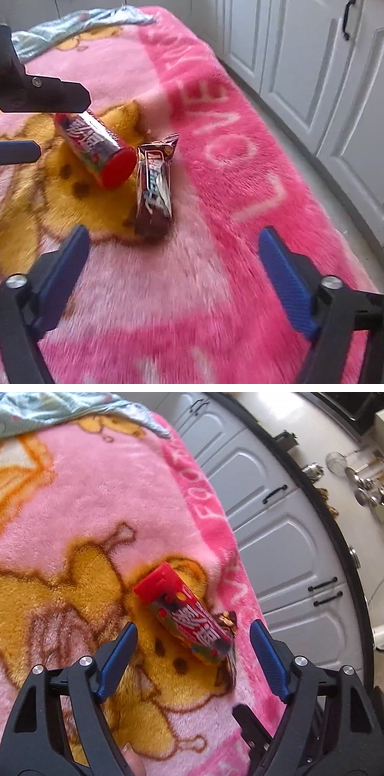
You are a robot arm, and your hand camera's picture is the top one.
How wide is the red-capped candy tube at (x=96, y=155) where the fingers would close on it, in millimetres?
30 millimetres

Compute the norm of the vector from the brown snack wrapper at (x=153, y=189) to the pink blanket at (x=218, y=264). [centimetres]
6.3 centimetres

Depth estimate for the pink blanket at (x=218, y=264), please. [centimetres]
13.9 centimetres

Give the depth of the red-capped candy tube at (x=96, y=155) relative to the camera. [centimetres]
16.9 centimetres

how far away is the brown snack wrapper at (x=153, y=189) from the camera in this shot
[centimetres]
16.7 centimetres

